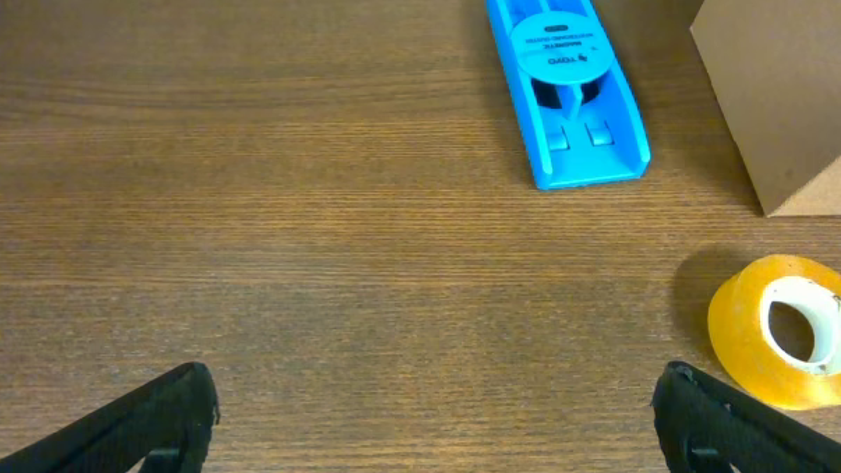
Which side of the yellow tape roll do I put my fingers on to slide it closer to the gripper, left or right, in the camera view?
Right.
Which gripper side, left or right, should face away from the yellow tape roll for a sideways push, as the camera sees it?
Left.
